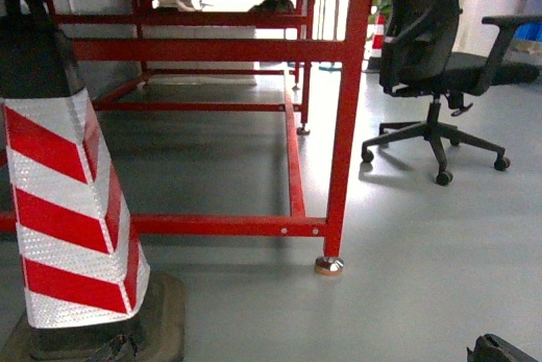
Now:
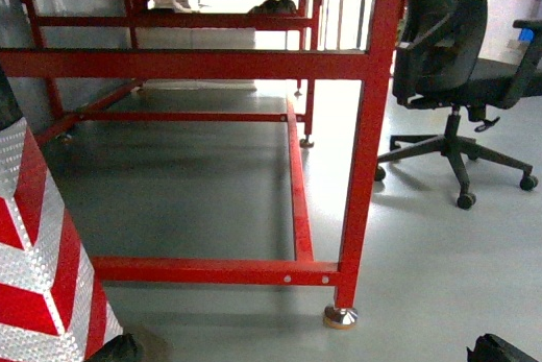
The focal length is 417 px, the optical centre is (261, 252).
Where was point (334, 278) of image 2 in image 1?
[322, 229]
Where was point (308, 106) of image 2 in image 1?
[304, 97]
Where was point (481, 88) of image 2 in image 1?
[455, 77]
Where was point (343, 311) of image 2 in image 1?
[331, 260]
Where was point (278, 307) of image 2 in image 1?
[276, 259]
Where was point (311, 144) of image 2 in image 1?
[307, 132]
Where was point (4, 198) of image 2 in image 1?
[76, 144]
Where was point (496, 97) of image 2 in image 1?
[470, 85]
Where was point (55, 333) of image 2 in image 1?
[107, 251]
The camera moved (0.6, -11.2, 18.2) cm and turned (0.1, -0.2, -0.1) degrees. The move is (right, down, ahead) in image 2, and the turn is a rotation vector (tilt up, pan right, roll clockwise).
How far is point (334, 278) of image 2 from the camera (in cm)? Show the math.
Match in image 1: (322, 229)
Lens distortion: small
Corrected for the turn = (322, 229) rotated by (-0.1, 0.2, 0.1) degrees = (324, 230)
Disparity in y = 230 − 278 = -48 px
Pixels from centre = 230 − 252 = -22 px
Depth = (focal length × move down − pixels from centre × move ahead) ÷ disparity = (417 × (-11.2) − (-22) × 18.2) ÷ (-48) = (-4670.4 − (-400.4)) ÷ (-48) = -4270 ÷ (-48) = 89.0 cm
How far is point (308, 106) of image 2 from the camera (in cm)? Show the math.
Match in image 1: (304, 97)
Lens distortion: small
Corrected for the turn = (304, 97) rotated by (-0.1, 0.2, 0.1) degrees = (306, 98)
Disparity in y = 98 − 106 = -8 px, too small to triangulate
Depth ≈ 201.8 cm
